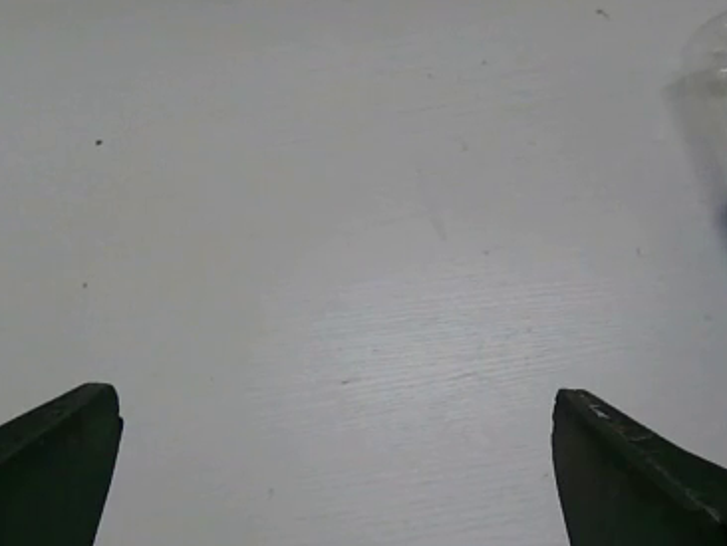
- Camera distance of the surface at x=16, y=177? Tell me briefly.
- 20.6 inches, roughly.
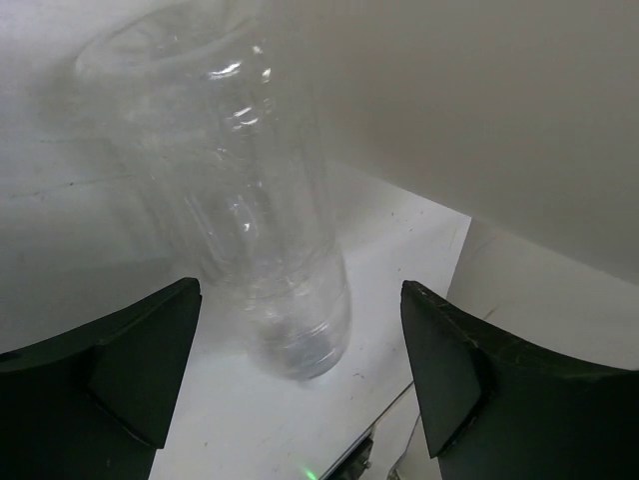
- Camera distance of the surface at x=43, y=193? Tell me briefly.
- 4.9 inches, roughly.
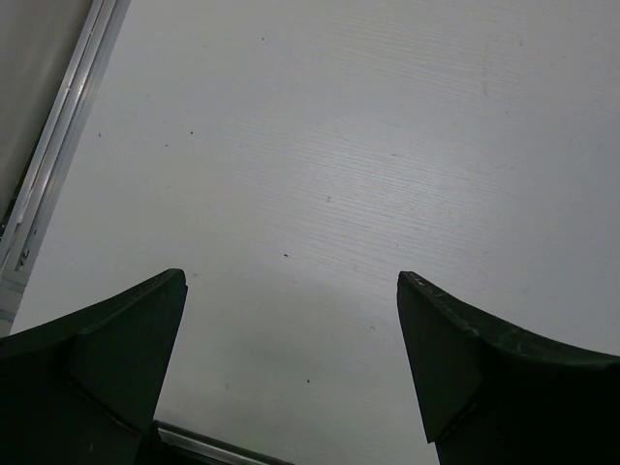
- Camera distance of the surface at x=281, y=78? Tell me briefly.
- 14.7 inches, roughly.
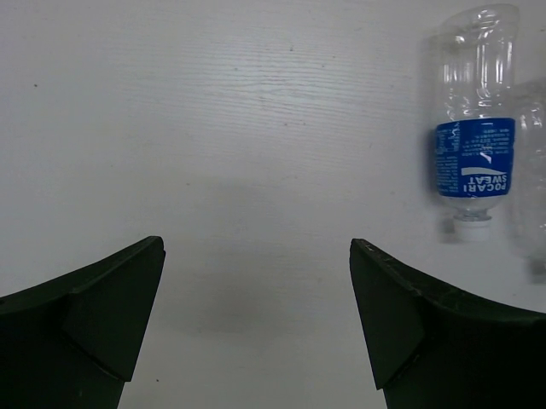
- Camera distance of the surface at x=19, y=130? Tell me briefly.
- 13.0 inches, roughly.
